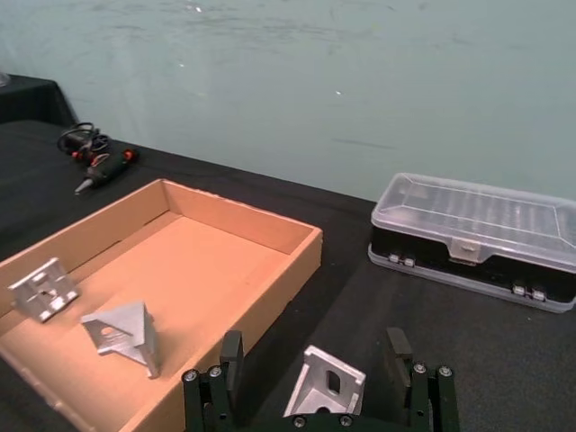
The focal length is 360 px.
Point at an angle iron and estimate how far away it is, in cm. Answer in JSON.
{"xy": [326, 389], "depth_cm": 20.8}
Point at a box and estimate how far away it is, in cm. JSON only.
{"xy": [270, 229], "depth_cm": 33.5}
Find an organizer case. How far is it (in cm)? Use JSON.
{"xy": [477, 229], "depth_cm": 27.5}
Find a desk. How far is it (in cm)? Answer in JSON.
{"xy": [360, 260], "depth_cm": 32.5}
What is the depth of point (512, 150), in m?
0.549
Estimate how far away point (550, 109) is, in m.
0.497
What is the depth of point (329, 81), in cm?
65.5
